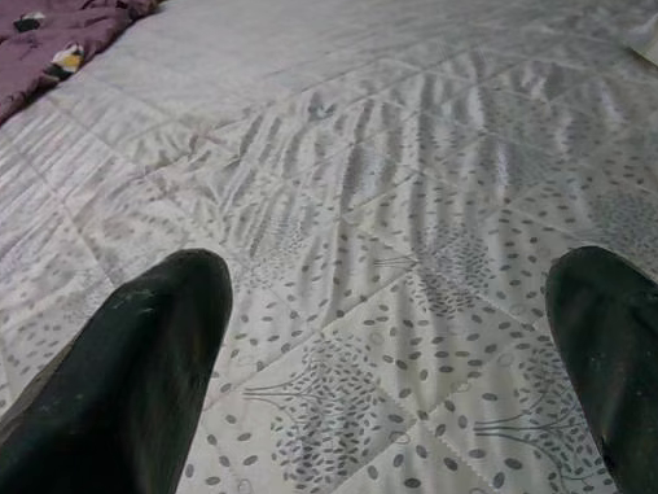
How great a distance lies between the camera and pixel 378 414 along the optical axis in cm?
31.3

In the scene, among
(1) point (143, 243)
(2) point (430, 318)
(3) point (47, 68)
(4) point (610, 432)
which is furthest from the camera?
(3) point (47, 68)

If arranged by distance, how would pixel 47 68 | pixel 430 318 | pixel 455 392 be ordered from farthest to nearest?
pixel 47 68, pixel 430 318, pixel 455 392

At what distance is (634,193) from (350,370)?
28.5 cm

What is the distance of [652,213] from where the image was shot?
0.40 metres

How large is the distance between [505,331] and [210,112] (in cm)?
55.5

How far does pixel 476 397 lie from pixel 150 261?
0.32 metres

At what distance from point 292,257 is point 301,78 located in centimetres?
41.8

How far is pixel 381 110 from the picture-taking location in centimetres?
64.1

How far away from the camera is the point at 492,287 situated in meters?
0.37

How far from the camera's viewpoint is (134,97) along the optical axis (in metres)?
0.86

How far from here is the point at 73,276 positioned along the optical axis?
50.0cm

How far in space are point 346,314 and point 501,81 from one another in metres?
0.42

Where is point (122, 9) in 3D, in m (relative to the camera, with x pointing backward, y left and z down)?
(-1.258, 0.486, -0.559)

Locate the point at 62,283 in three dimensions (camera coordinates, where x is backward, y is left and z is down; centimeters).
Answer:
(-49.6, 24.5, 3.3)

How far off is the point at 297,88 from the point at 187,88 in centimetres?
20.4

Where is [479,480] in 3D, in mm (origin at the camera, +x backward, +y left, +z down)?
(-269, -79, 122)

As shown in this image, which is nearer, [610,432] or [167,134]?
[610,432]

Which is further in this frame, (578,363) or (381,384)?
(381,384)

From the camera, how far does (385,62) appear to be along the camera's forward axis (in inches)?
30.00

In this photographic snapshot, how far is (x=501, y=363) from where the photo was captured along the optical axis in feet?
1.05

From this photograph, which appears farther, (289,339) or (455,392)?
(289,339)

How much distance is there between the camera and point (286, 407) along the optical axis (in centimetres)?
33.1
